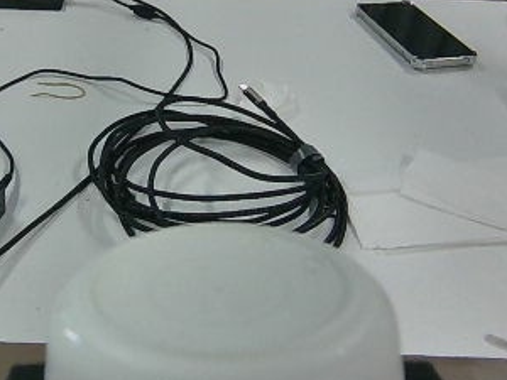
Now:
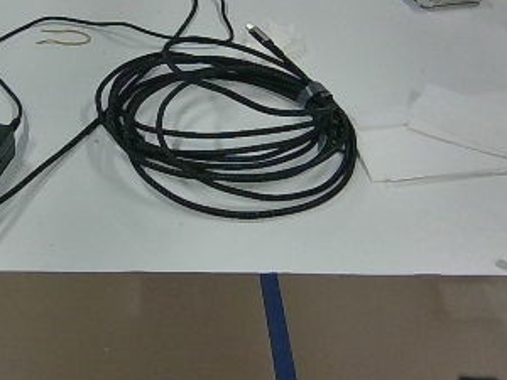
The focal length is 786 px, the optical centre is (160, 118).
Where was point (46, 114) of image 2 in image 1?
[38, 170]
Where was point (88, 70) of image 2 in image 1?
[82, 125]
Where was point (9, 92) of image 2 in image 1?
[2, 146]
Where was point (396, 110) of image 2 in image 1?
[387, 175]
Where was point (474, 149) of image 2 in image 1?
[464, 217]
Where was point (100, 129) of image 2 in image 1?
[91, 187]
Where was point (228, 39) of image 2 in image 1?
[222, 98]
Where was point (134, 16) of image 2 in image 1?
[129, 70]
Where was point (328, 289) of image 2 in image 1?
hidden
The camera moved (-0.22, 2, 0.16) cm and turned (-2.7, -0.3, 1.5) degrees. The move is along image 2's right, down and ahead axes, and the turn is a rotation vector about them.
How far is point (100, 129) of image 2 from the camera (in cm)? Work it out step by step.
Same point in image 1: (91, 187)
Lens distortion: small
Corrected for the turn = (91, 187) rotated by (2.7, 0.3, -1.5) degrees = (97, 152)
Shift in y = 152 − 129 = 23 px
Pixels from centre = 152 − 118 = 34 px
Depth = (focal length × move down − pixels from centre × move ahead) ÷ shift = (786 × 2 − 34 × 0.16) ÷ 23 = (1572 − 5.44) ÷ 23 = 1566.56 ÷ 23 = 68.1 cm
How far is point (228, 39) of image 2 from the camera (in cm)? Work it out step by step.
Same point in image 1: (222, 98)
Lens distortion: small
Corrected for the turn = (222, 98) rotated by (2.7, 0.3, -1.5) degrees = (225, 59)
Shift in y = 59 − 39 = 20 px
Pixels from centre = 59 − 118 = -59 px
Depth = (focal length × move down − pixels from centre × move ahead) ÷ shift = (786 × 2 − (-59) × 0.16) ÷ 20 = (1572 − (-9.44)) ÷ 20 = 1581.44 ÷ 20 = 79.1 cm
